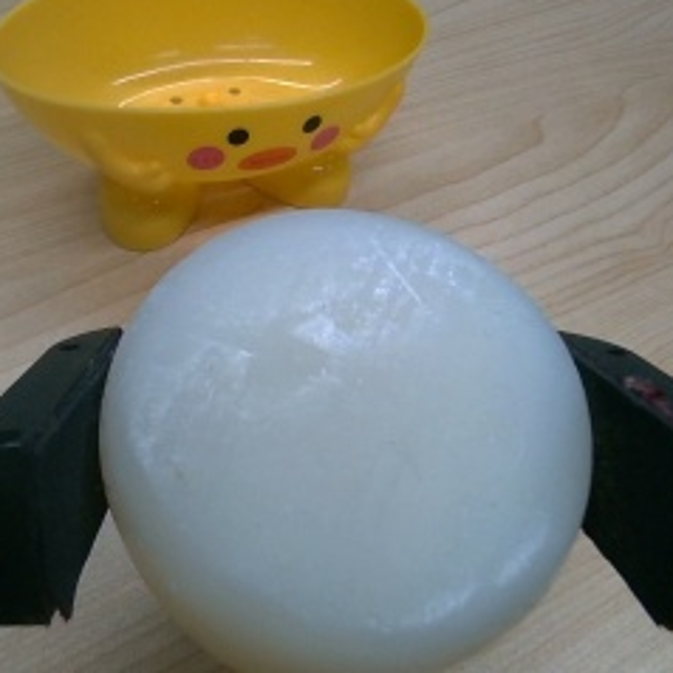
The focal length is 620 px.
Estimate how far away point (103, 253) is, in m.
0.194
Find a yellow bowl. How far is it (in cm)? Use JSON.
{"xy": [193, 89], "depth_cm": 20.2}
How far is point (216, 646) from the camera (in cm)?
6.9
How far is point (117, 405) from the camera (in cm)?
7.7
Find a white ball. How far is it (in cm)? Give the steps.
Location: (349, 439)
Endpoints: (103, 441), (589, 441)
Apparent span = 589 - 103 = 486 px
True span ≈ 6.1 cm
Distance from the camera = focal length * true span / apparent span = 620 * 6.1 / 486 = 7.8 cm
